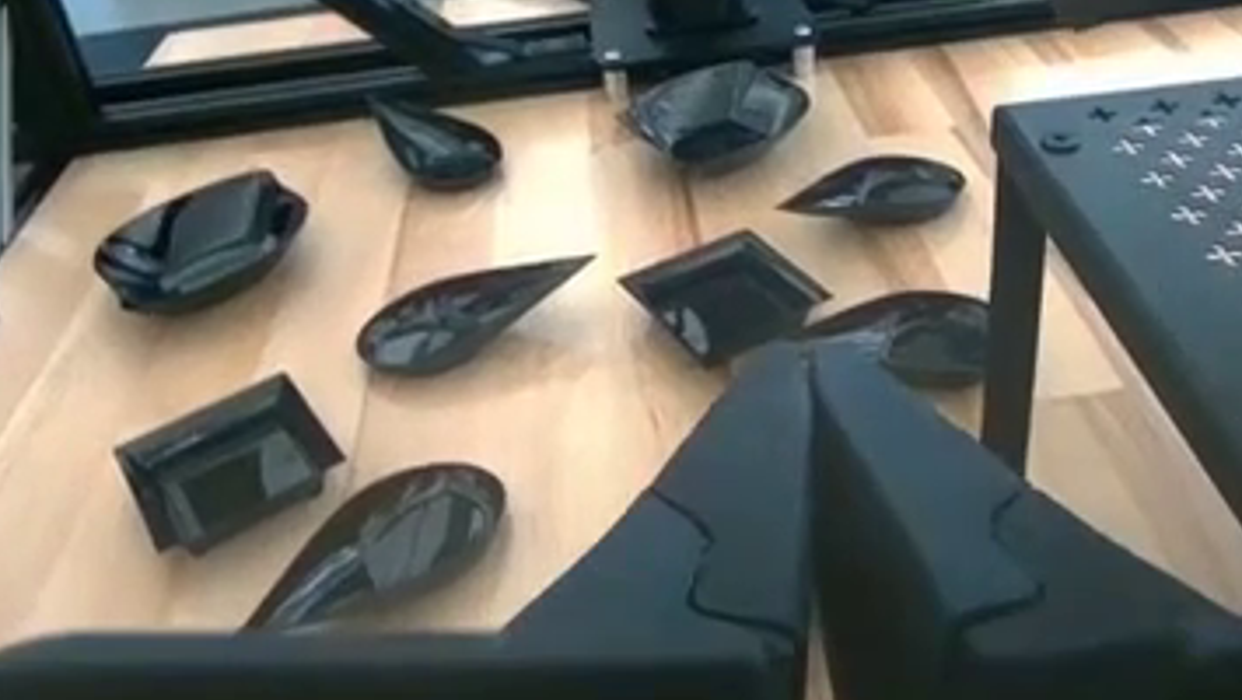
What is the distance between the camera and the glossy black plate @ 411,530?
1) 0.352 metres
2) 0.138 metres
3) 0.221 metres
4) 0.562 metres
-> 1
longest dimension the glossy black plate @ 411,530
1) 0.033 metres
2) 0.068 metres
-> 2
